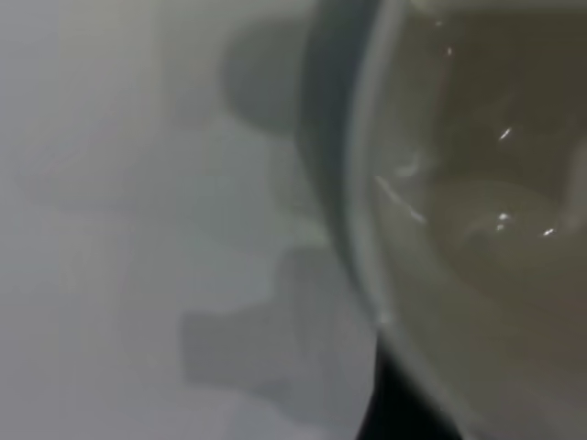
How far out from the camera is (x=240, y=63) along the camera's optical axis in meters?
0.16

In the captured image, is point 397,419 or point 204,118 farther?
point 204,118

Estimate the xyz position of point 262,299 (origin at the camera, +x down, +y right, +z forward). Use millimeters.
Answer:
(23, -12, 180)

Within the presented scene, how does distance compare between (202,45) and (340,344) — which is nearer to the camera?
(202,45)

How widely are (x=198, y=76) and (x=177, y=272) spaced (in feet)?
0.20

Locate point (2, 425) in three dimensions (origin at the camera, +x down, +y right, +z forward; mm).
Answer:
(71, -106, 202)

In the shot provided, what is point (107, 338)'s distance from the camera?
0.618 feet

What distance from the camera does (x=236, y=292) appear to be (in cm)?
18.0

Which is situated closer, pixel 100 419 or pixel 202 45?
pixel 202 45

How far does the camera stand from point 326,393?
0.19m

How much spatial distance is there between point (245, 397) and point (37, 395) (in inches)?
2.87

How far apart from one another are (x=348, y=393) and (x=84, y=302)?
121 millimetres

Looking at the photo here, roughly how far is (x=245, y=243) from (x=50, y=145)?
0.07 meters

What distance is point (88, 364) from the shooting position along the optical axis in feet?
0.63

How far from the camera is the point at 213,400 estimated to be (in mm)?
191

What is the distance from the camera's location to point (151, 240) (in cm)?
17.8

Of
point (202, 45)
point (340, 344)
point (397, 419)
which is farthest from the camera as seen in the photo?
point (340, 344)

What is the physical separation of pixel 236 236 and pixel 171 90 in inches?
1.87

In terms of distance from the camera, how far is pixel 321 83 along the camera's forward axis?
0.16 m

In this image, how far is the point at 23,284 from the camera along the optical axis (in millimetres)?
186

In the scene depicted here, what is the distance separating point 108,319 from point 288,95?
0.09 m

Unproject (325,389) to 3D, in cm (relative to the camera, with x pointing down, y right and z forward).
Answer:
(5.4, 0.8, 18.7)

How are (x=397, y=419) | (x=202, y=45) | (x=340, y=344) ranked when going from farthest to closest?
(x=340, y=344) > (x=202, y=45) > (x=397, y=419)
